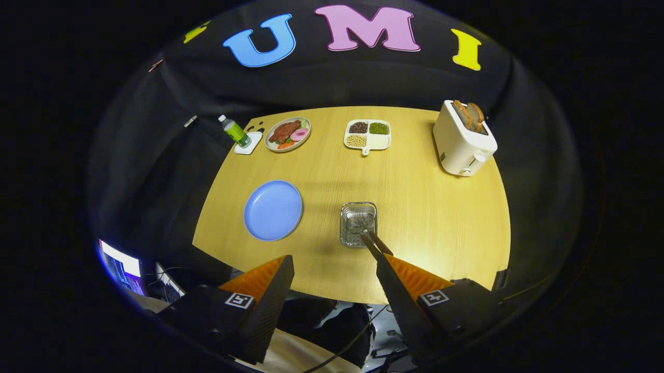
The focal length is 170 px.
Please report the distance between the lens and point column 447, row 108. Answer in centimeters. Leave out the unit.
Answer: 33.1
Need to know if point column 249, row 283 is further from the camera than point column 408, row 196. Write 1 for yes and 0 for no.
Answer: 0
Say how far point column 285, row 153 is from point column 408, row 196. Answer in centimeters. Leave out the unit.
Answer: 44.9
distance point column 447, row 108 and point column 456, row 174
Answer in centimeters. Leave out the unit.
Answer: 21.8
